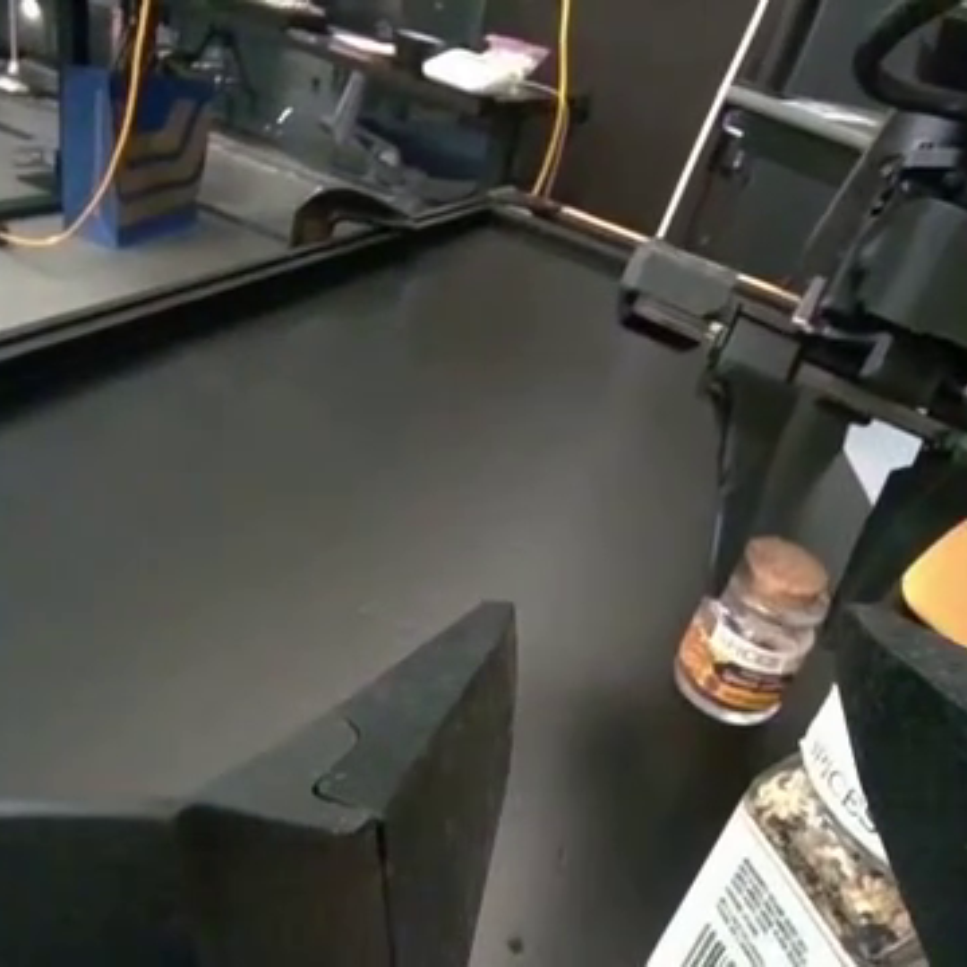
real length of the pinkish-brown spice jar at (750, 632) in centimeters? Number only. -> 6.8
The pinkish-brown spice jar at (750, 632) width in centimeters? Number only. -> 3.9
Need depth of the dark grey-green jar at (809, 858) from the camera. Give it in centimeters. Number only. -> 16.7
